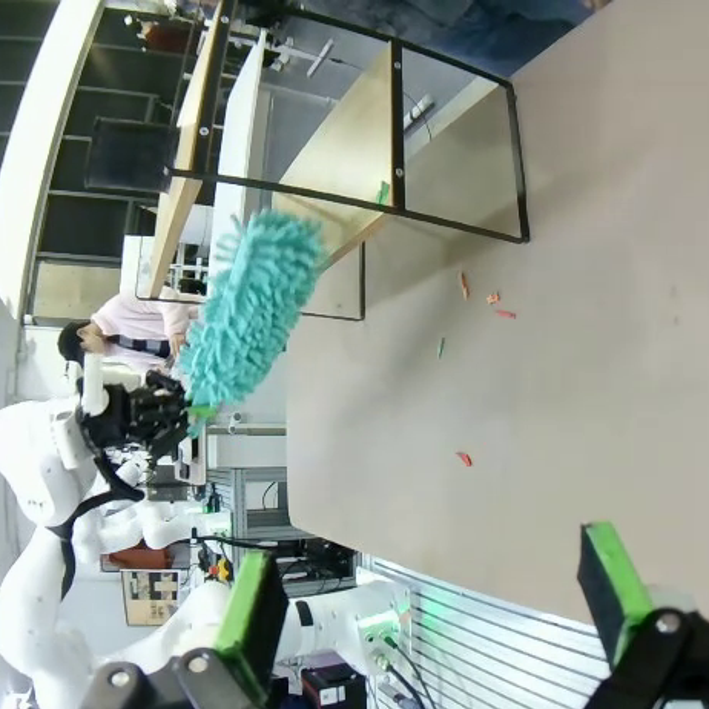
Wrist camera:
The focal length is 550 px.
- gripper opening for the teal fluffy duster at x=275, y=257: 9.8 cm.
- depth of the teal fluffy duster at x=275, y=257: 53.0 cm.
